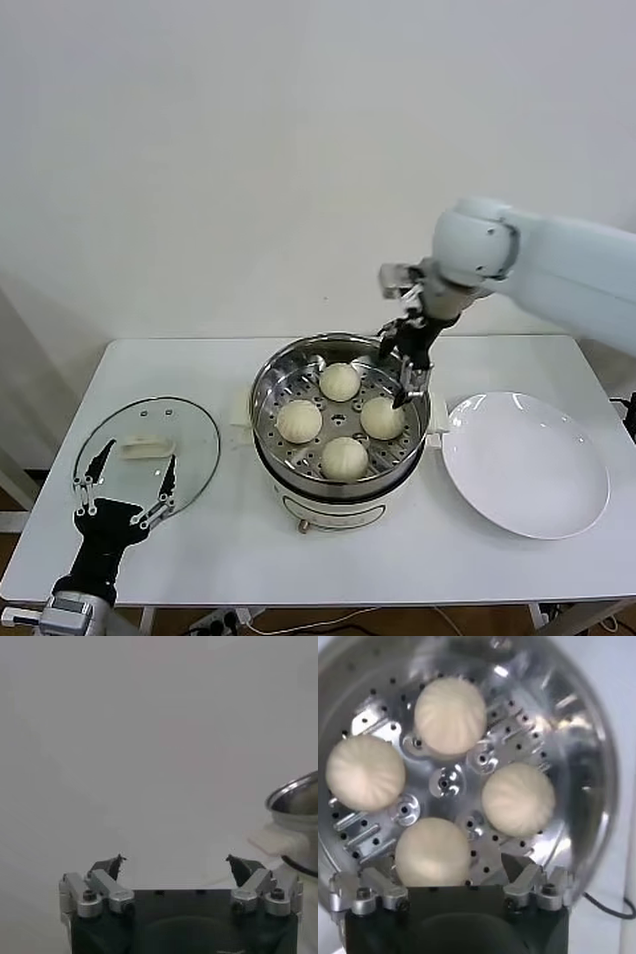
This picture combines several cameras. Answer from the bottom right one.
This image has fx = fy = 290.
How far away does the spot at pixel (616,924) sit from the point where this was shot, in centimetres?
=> 49.6 cm
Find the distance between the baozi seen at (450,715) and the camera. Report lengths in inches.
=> 10.6 in
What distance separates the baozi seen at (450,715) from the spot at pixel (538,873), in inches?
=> 6.4 in
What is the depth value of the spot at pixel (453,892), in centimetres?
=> 16.2 cm
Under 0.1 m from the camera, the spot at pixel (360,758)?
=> No
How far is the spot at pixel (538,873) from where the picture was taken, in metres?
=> 0.184 m
